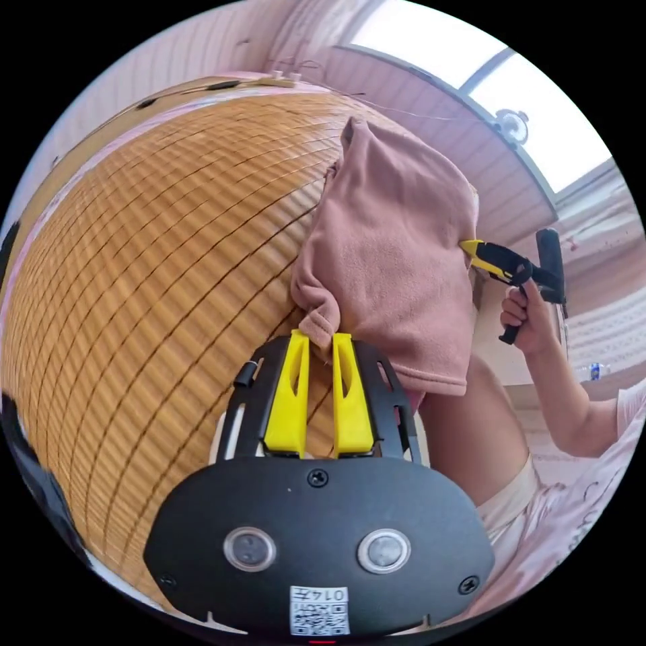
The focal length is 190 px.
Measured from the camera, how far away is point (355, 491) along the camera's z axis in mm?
42

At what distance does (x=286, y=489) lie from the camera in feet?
0.136

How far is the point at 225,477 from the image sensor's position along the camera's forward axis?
42mm

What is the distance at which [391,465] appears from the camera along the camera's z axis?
0.048m

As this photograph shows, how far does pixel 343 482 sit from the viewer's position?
0.145 feet

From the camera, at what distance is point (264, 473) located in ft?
0.147

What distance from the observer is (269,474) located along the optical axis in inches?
1.76
